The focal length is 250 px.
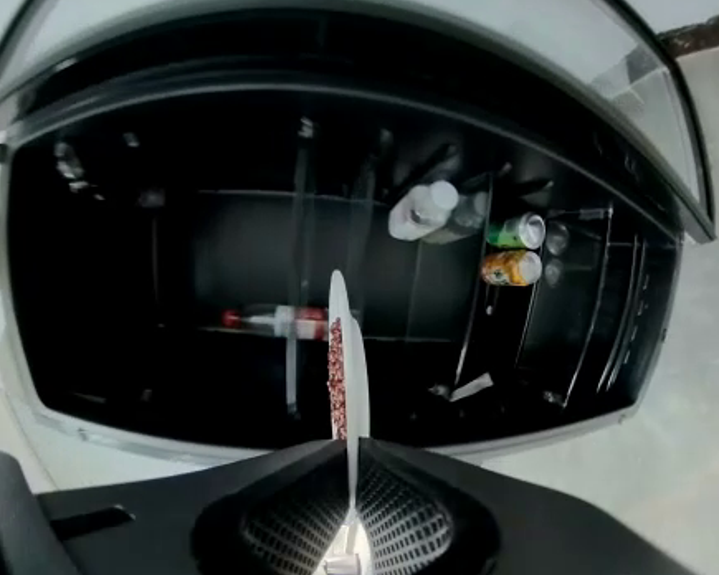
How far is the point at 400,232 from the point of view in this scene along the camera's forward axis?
442 mm

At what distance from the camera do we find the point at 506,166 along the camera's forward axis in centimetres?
24.4

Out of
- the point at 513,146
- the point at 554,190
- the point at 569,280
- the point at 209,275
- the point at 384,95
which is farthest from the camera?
the point at 209,275

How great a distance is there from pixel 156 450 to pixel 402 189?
18.57 inches

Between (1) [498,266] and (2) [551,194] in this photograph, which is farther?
(1) [498,266]

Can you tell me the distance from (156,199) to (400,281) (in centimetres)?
45.9

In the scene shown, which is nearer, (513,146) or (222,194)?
(513,146)

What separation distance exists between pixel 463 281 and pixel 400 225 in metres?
0.198

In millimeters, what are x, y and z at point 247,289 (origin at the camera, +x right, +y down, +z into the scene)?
(-218, 2, 462)

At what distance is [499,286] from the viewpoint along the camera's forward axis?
500 mm

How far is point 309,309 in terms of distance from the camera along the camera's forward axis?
455 mm

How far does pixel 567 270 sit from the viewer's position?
382 millimetres

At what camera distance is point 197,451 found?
18.7 centimetres

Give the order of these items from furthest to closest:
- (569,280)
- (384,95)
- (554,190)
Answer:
(569,280) → (554,190) → (384,95)

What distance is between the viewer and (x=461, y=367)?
287mm

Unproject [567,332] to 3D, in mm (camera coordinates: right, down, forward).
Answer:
(366, 70, 360)

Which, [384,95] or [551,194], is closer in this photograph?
[384,95]

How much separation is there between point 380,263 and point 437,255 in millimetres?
117

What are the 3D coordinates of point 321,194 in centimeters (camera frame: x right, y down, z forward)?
(-6.9, -17.4, 45.2)

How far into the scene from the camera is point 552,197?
0.297 meters

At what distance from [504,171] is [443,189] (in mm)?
81

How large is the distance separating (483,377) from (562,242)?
0.979 ft

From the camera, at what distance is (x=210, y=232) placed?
440 mm
